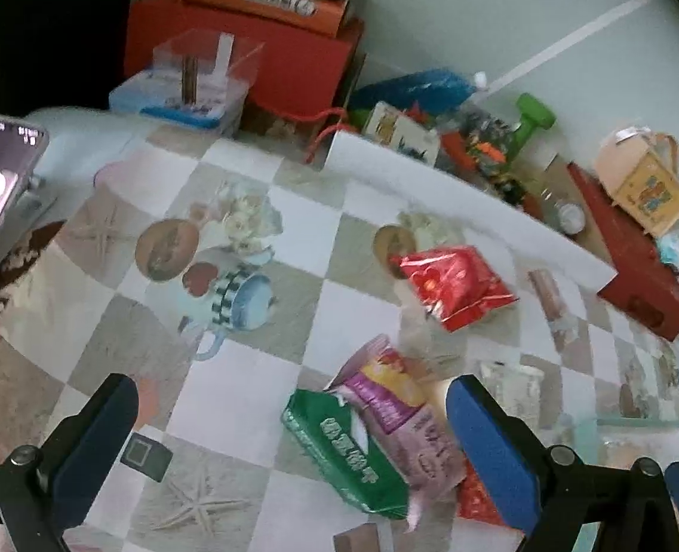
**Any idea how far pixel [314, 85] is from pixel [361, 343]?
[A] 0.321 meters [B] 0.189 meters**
A

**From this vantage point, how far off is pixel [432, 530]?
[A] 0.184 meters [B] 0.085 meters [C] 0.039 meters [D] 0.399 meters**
A

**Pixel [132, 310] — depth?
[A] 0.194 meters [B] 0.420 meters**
A

